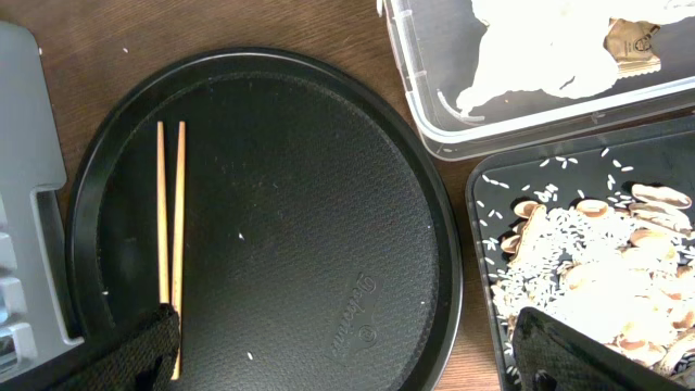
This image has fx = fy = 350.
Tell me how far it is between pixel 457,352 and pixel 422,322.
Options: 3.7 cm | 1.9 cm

3.7 cm

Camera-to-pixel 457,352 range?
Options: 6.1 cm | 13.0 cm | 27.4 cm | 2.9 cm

27.4 cm

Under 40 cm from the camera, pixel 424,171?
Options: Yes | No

Yes

